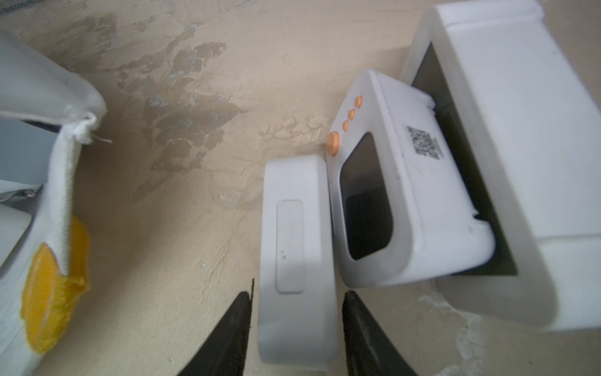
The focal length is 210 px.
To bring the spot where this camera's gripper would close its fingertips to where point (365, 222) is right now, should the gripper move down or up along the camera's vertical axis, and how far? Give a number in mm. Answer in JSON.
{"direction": "up", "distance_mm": 34}

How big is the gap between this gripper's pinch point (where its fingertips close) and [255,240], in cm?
6.5

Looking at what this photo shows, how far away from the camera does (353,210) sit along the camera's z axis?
11.4 centimetres

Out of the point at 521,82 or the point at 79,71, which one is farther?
the point at 79,71

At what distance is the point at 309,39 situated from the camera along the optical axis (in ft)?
0.69

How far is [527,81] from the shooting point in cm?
8.3

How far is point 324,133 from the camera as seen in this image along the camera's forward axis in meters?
0.17

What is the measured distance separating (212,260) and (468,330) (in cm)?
16.0

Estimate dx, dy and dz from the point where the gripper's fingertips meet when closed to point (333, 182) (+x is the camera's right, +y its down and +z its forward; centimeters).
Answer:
(2.4, -5.3, 4.7)

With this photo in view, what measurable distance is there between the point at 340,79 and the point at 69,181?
0.19 m

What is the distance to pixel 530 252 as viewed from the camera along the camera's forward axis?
66 mm

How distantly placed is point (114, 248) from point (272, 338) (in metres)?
0.16

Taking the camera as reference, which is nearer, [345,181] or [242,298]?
[242,298]

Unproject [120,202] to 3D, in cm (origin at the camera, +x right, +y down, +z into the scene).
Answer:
(-15.1, 1.3, 18.1)

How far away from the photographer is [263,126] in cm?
18.4

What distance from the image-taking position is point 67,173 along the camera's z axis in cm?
8.7

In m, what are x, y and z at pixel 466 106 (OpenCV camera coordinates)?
(0.072, -0.031, 0.089)

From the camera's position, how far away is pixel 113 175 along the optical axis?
0.630ft

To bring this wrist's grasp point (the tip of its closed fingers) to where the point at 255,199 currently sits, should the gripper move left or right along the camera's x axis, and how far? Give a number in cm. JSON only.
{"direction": "left", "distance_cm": 3.2}

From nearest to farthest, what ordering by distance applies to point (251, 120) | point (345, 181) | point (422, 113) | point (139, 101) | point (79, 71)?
point (422, 113) → point (345, 181) → point (251, 120) → point (139, 101) → point (79, 71)

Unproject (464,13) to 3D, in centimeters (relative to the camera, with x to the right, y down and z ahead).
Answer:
(7.9, -7.6, 9.9)

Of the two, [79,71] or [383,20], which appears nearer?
[383,20]

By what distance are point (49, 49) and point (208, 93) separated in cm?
27.8

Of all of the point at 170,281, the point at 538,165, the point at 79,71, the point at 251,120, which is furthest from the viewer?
the point at 79,71

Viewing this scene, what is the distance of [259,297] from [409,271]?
2.31 inches

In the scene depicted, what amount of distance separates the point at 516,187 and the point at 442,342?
9.1cm

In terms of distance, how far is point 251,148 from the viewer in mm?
178
